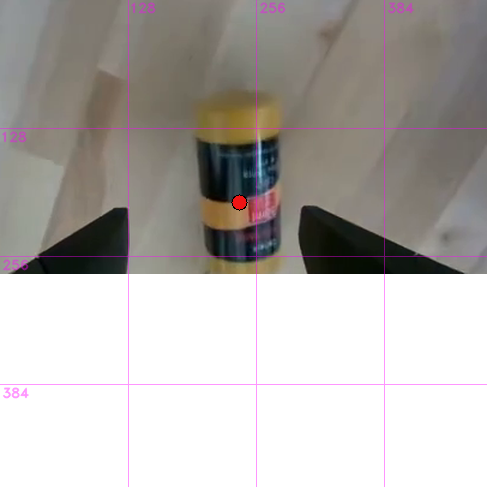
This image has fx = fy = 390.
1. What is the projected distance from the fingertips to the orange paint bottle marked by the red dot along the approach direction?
4.0 cm
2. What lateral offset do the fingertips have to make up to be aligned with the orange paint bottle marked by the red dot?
1.0 cm to the right
